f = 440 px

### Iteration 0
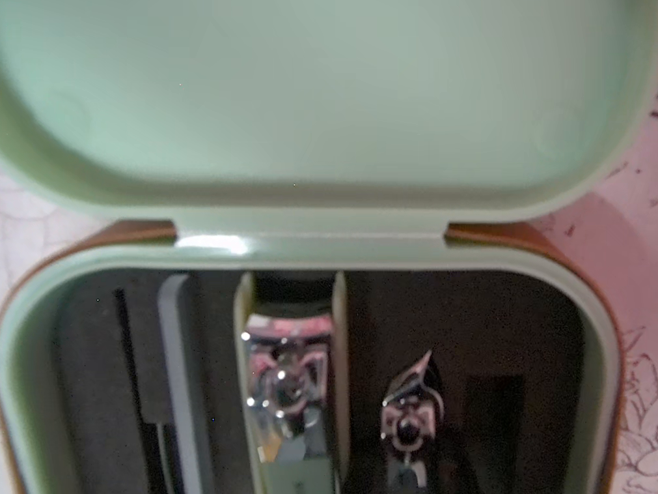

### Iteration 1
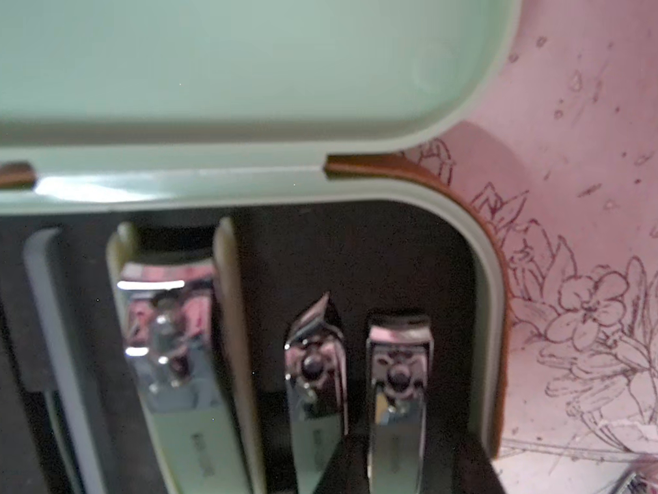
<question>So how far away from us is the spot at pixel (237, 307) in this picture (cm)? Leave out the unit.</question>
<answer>8.3</answer>
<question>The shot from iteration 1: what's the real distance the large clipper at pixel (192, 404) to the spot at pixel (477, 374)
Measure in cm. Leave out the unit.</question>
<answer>5.3</answer>
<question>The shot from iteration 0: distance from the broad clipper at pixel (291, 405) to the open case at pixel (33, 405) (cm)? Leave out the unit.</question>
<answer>4.5</answer>

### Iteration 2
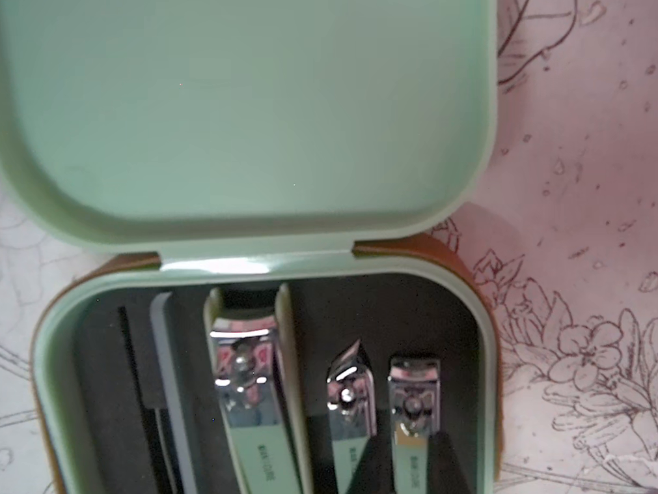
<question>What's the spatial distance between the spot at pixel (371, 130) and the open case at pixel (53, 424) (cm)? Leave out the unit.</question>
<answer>10.0</answer>
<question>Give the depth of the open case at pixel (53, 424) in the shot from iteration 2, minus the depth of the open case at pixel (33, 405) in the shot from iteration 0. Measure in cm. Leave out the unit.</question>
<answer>3.2</answer>
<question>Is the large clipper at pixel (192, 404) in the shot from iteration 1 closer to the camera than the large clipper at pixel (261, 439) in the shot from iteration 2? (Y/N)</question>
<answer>Y</answer>
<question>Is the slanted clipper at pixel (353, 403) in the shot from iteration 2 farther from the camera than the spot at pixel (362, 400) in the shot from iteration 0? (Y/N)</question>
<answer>Y</answer>
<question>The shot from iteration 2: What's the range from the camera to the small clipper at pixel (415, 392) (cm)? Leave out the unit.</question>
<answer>11.2</answer>
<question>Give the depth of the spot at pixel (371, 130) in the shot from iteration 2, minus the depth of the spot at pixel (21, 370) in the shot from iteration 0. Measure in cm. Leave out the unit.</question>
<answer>2.1</answer>
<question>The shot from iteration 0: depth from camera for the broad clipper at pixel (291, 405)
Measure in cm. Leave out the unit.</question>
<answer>7.9</answer>
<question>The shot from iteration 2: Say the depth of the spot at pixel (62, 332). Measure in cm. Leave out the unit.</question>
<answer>11.5</answer>
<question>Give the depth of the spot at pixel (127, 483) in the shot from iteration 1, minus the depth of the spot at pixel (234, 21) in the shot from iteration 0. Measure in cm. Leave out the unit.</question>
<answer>2.2</answer>
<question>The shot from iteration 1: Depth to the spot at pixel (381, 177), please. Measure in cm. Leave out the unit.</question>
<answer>7.5</answer>
